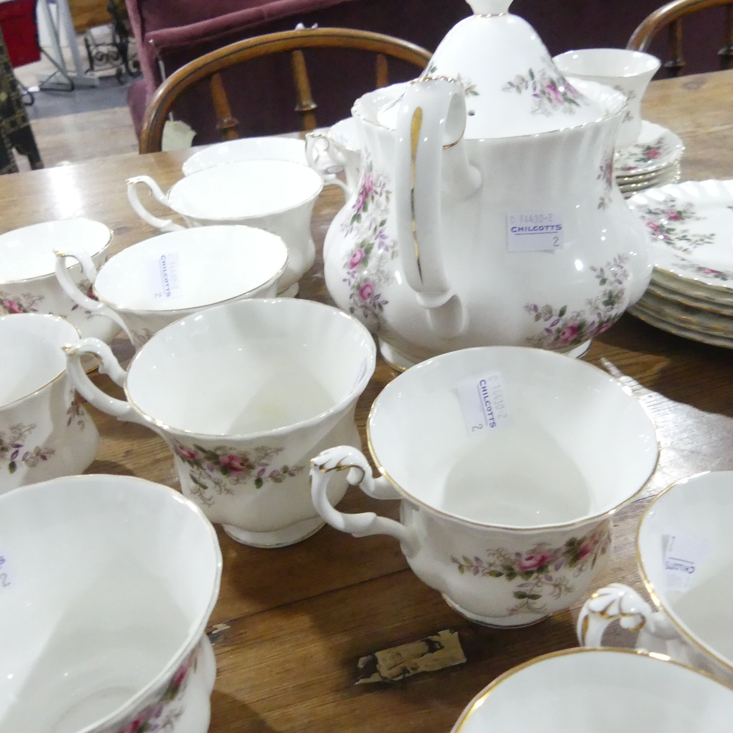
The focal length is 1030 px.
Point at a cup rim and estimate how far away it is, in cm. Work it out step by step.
Location: (509, 526)
Endpoints: (369, 449), (654, 471)
Apparent size = √((654 - 369)² + (471 - 449)²) = 286 px
Physical size ≈ 8.1 cm
Depth = focal length × physical size / apparent size = 1030 × 8.1 / 286 = 29.2 cm
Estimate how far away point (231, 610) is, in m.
0.334
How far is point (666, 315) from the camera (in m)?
0.417
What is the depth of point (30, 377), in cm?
41.2
